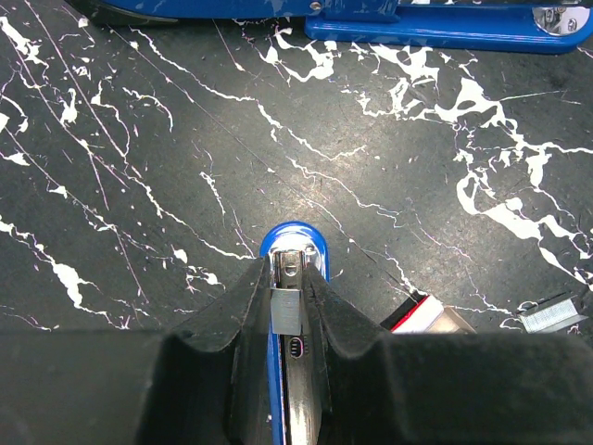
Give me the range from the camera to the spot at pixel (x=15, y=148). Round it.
~22 cm
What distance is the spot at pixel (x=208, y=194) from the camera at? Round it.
~21 cm
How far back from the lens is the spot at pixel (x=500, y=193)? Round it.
~19 cm
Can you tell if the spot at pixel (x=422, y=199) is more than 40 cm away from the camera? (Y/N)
N
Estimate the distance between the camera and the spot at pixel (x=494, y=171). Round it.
~19 cm
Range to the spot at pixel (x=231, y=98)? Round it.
~21 cm
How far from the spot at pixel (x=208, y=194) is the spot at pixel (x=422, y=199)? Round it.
~12 cm
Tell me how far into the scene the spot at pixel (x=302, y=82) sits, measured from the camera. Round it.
~21 cm
